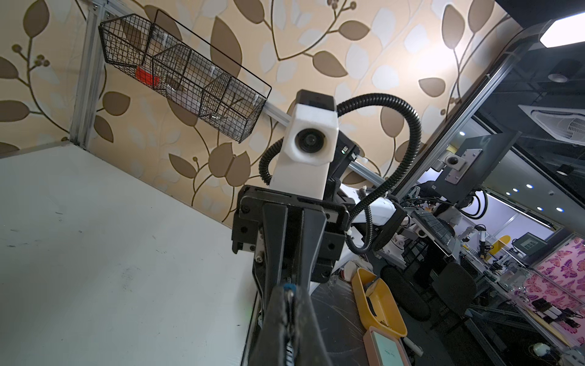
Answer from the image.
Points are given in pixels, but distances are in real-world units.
- need distance point x=426, y=35 to point x=193, y=142
- 767 millimetres
- In this picture, how far from the camera is point x=426, y=35?
- 562 millimetres
- please estimate depth for point x=145, y=156
- 723 millimetres
- Along the viewing direction, how far away is point x=299, y=264?
- 131 millimetres
- So how far away from us is point x=361, y=32 in this picture?
- 569 millimetres
- What's nearer the camera in this picture, point x=429, y=87 or point x=193, y=142?
- point x=429, y=87
- From point x=407, y=342, how far is point x=145, y=156?
- 1265 millimetres
- Tell me the distance from the camera to point x=407, y=342.
- 877 millimetres
